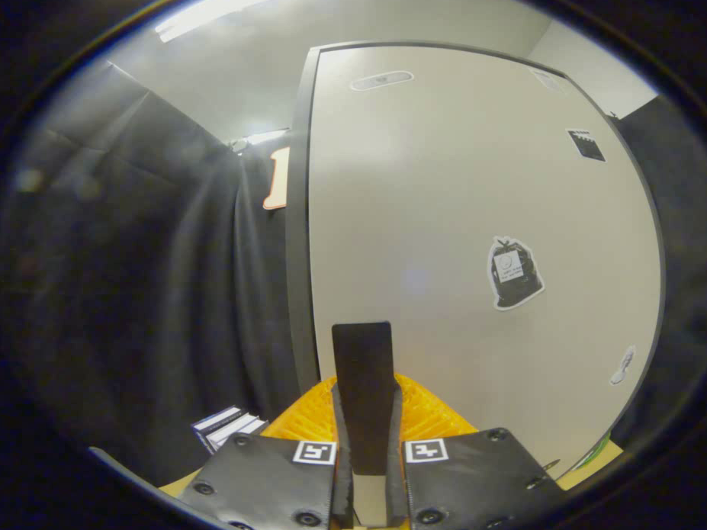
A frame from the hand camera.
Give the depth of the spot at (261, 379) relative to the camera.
approx. 30.2 in

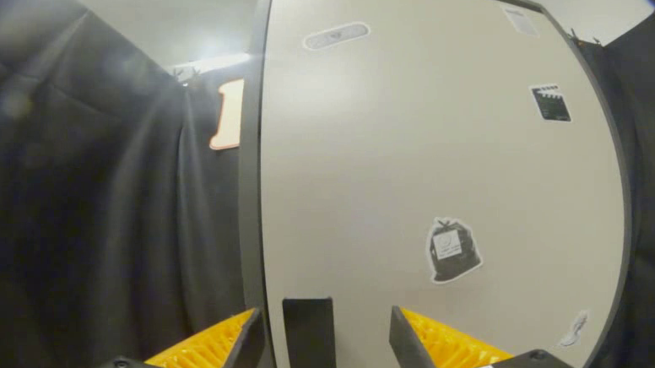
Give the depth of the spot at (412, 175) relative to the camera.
approx. 6.7 in

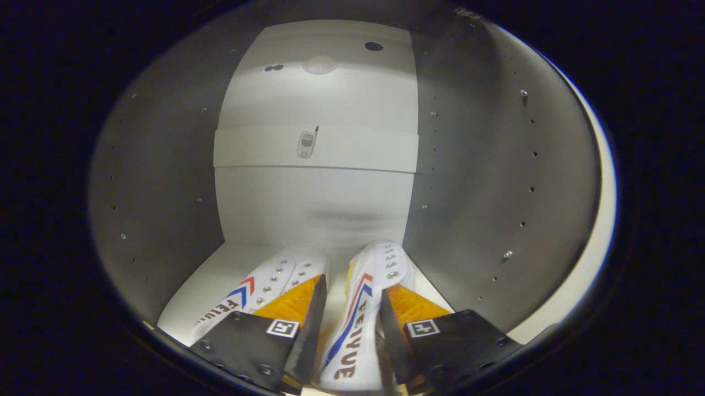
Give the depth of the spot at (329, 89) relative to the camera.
approx. 8.7 in

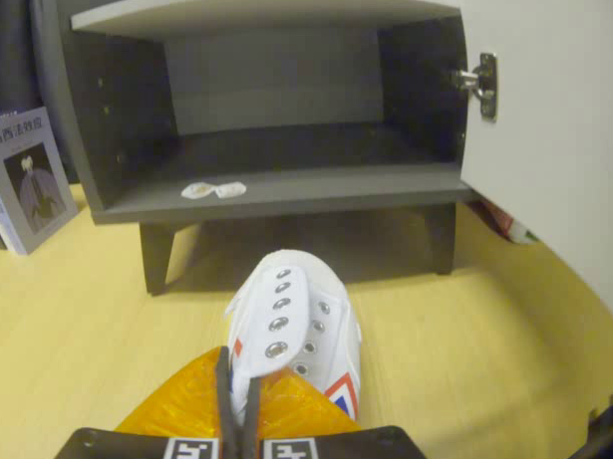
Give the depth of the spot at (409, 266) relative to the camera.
approx. 14.4 in

